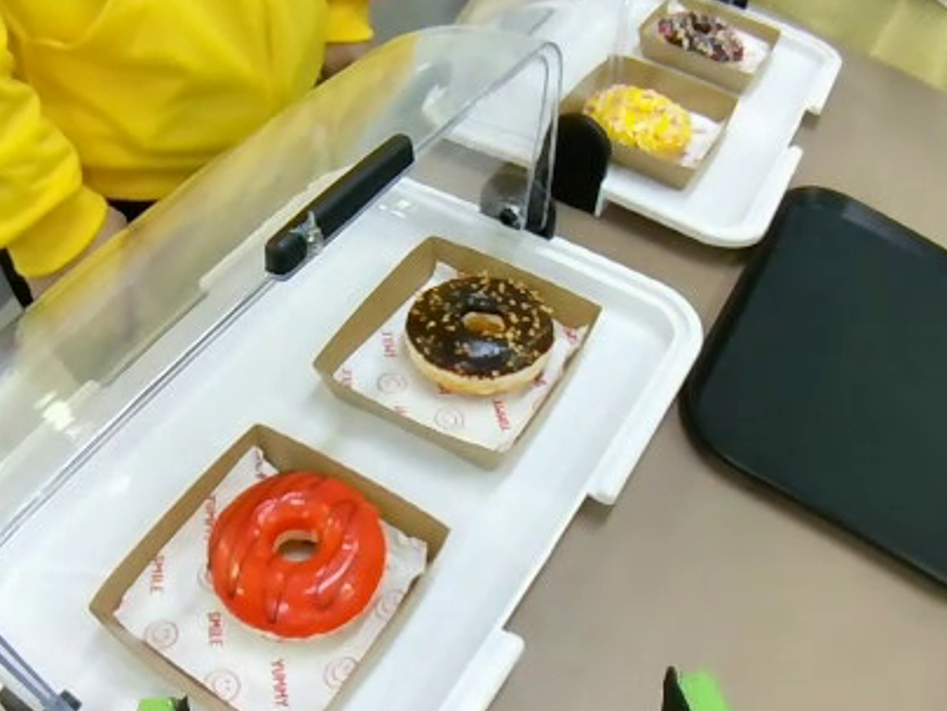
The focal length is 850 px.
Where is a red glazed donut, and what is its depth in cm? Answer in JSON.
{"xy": [294, 599], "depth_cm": 40.5}
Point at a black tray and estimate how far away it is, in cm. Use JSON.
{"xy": [866, 376], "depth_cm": 53.5}
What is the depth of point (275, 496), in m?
0.43
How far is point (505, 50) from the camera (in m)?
0.45
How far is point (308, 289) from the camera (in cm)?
58.1
